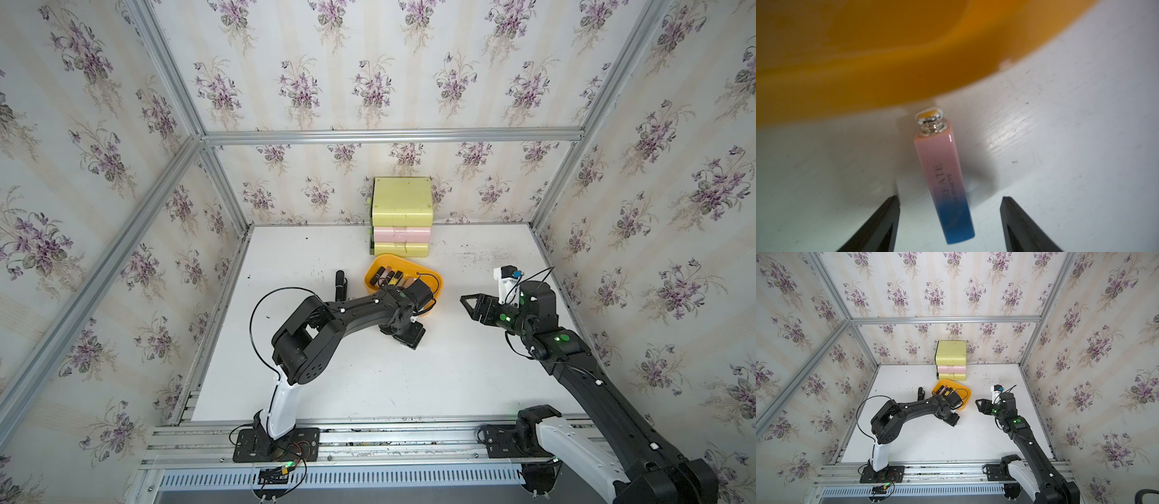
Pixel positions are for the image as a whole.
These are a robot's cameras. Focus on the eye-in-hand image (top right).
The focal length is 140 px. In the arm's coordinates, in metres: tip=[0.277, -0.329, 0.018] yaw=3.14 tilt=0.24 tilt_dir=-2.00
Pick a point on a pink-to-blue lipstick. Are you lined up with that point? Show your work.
Pink-to-blue lipstick: pixel (944, 180)
Going straight down, the gripper lands at: (954, 204)
Error right in the picture ≈ -0.007 m
Error up in the picture ≈ 0.025 m
Picture right, in the arm's axes = (cos(yaw), sin(yaw)) = (cos(3.14), sin(3.14)) = (-1.000, 0.002)
Picture up, in the arm's axes = (-sin(yaw), cos(yaw)) = (-0.002, -1.000)
Move = error right * picture right + error up * picture up = -0.007 * (-1.000, 0.002) + 0.025 * (-0.002, -1.000) = (0.007, -0.025) m
Target = tip + move = (0.277, -0.329) + (0.007, -0.025) = (0.284, -0.354) m
Length of the move = sqrt(0.007^2 + (-0.025)^2) = 0.026 m
Lined up (within 0.02 m)? 0.026 >= 0.02, so no
